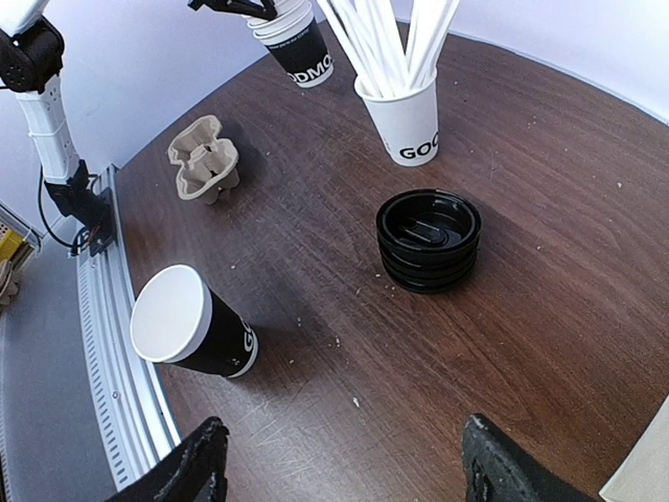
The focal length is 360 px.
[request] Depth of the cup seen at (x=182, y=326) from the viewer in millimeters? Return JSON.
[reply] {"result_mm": 255}
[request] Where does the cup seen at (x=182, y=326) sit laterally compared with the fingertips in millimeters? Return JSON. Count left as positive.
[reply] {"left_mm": 125}
